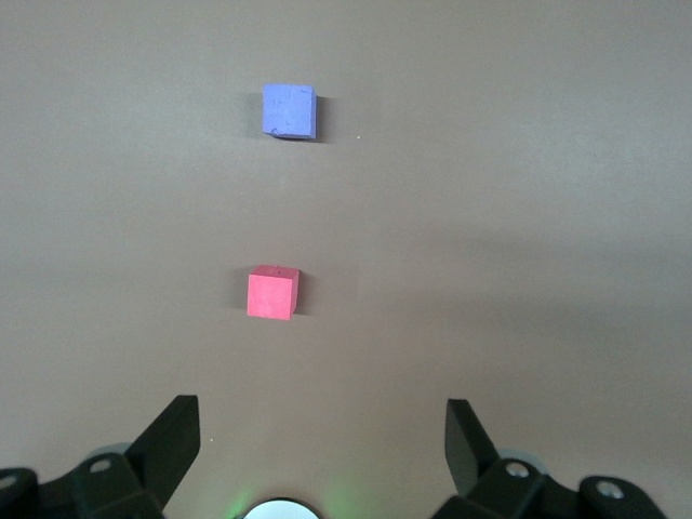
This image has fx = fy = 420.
> To reach the block at (x=289, y=114), how far do I go left or right, up or down, forward or back? In cm, please.
Travel 6.5 centimeters to the left, 21.7 centimeters up and 37.7 centimeters forward.
> From the wrist camera, does the red-pink cube show up left or right of the gripper?
Hmm, left.
> How far ahead, along the approach direction, is the red-pink cube from the gripper fingers? In cm, please.
Approximately 40.6 centimeters.
